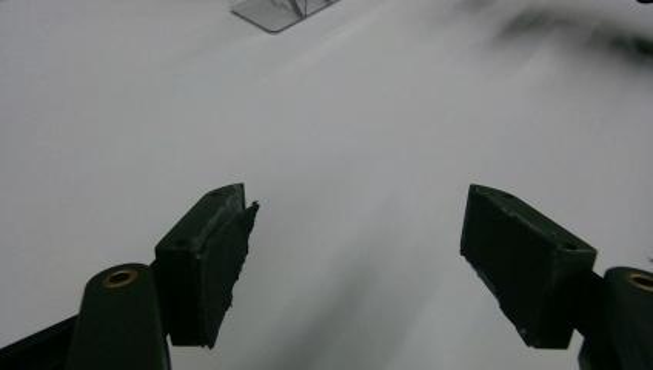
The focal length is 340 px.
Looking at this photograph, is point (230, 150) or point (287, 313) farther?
point (230, 150)

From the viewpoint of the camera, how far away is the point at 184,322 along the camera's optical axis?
0.228ft

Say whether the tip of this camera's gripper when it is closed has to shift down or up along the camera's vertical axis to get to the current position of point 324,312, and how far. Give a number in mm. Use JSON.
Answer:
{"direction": "down", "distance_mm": 54}

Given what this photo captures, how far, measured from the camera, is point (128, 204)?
184 millimetres

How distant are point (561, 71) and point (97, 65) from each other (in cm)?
39.4

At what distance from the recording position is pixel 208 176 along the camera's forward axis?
0.657 ft

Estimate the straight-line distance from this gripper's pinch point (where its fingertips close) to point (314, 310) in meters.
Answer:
0.073

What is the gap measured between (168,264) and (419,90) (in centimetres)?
24.7

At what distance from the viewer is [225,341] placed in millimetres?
149

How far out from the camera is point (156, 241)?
173mm

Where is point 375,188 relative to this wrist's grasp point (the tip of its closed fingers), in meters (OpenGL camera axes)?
(0.020, 0.005, -0.094)

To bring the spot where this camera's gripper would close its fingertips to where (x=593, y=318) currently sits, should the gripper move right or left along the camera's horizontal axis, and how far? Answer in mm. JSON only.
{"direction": "right", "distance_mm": 42}

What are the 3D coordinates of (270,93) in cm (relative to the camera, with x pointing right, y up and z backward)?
(-4.2, 6.8, -24.8)

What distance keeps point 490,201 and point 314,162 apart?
138 millimetres

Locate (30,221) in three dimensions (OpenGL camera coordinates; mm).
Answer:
(-154, -19, -172)

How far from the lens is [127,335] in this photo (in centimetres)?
5.2

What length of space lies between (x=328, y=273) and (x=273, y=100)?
134 mm

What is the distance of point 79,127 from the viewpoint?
0.212m

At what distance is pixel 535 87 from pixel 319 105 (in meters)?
0.194

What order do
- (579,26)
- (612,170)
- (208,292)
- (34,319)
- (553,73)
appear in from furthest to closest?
1. (579,26)
2. (553,73)
3. (612,170)
4. (34,319)
5. (208,292)

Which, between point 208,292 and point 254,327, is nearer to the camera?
point 208,292

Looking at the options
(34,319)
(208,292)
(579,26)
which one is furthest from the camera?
(579,26)

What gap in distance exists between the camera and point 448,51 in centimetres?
30.7

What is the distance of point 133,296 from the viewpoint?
0.198ft

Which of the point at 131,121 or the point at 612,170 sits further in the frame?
the point at 612,170

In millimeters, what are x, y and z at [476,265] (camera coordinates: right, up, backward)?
(42, -23, -94)

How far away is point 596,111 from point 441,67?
5.29 inches
